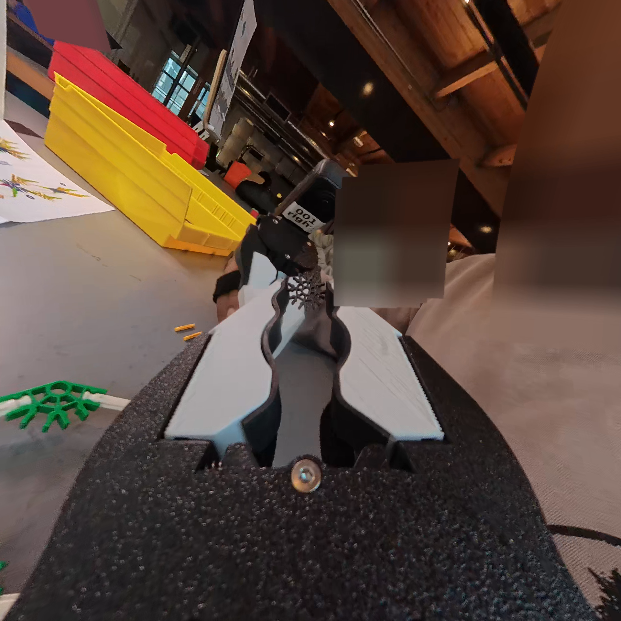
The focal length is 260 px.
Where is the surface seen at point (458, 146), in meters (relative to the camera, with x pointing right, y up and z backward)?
(2.111, 2.342, -3.724)

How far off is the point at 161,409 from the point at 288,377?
263 mm

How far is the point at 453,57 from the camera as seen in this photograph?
121.09 inches

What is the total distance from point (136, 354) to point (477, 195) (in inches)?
196.39

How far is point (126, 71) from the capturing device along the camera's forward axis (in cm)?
422.0

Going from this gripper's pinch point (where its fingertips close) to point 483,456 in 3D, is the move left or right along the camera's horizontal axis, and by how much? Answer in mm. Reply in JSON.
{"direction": "right", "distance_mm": 39}

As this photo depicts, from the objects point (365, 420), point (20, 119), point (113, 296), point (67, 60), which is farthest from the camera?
point (67, 60)

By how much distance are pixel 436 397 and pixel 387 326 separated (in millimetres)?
34

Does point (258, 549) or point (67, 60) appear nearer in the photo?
point (258, 549)

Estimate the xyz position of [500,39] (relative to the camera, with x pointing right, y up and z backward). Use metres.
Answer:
(1.586, 2.263, -2.174)

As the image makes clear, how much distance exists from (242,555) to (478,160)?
5088 millimetres

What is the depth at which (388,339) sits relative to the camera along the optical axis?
0.310ft

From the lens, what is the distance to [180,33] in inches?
184.32

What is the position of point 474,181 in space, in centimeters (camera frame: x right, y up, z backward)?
(246.8, 194.7, -392.6)

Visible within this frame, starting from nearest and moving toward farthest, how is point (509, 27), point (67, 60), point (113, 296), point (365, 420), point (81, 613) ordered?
point (81, 613) → point (365, 420) → point (113, 296) → point (67, 60) → point (509, 27)

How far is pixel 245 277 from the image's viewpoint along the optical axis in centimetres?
22.1

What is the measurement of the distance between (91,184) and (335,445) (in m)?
0.512

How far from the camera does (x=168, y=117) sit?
584mm

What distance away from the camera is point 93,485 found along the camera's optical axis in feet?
0.176

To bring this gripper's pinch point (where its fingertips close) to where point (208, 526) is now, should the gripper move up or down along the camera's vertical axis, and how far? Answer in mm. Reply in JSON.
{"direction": "down", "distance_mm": 52}

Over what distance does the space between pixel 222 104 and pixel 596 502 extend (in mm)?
1384

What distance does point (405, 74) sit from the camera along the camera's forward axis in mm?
3275

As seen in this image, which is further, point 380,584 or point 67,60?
point 67,60

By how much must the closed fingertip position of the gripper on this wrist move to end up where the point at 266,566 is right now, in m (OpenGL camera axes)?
(-0.007, -0.055, 0.112)

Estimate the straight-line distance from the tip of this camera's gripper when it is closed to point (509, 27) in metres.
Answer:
3.377

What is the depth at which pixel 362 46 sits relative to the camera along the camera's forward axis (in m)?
3.116

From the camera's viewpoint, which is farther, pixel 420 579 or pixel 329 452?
pixel 329 452
